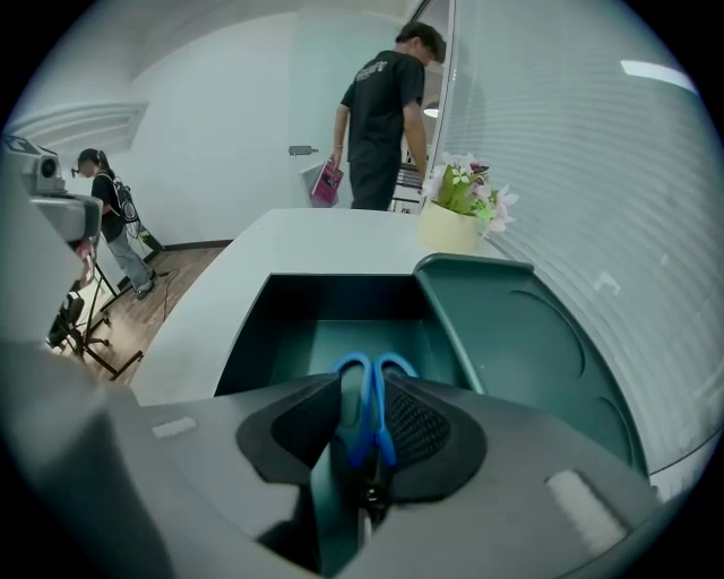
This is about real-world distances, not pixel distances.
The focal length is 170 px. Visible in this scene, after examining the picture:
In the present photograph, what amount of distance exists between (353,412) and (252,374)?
0.079m

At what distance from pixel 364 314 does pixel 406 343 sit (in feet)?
0.158

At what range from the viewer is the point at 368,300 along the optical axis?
151 millimetres

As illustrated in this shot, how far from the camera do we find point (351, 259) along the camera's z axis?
26.9 centimetres

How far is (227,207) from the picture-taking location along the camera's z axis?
1445 mm

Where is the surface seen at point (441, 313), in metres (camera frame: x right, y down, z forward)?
(0.050, 0.016, 0.102)

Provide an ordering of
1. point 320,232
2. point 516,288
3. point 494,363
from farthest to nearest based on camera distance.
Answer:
point 320,232 > point 516,288 > point 494,363

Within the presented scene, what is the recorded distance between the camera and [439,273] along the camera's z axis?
0.129 m

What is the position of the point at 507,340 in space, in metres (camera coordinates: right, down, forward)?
(0.093, 0.034, 0.089)

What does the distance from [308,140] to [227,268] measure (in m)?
1.516

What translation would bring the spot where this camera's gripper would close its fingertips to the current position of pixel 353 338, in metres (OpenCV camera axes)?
(-0.002, -0.007, 0.049)

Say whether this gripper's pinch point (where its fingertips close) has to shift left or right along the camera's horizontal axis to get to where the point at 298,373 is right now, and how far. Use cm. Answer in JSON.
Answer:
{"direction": "left", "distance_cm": 4.6}

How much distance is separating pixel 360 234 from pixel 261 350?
0.957 feet

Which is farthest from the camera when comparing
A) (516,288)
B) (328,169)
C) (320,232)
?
(328,169)

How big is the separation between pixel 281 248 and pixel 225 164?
6.057ft

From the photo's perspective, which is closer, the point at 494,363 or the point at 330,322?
the point at 494,363

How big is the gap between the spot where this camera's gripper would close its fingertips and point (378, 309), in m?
0.067

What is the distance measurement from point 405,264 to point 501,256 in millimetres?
295

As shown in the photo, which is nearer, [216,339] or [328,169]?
[216,339]

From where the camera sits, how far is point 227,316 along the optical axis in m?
0.165

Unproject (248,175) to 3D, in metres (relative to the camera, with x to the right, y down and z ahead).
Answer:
(-1.076, -1.064, 1.260)

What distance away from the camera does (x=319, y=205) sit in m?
1.065

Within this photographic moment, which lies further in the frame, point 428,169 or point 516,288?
point 428,169

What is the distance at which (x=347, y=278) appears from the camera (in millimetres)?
134

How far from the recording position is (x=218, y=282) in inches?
8.01

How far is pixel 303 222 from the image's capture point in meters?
0.385

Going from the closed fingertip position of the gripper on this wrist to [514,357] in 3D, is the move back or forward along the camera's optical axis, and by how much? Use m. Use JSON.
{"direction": "back", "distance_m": 0.027}
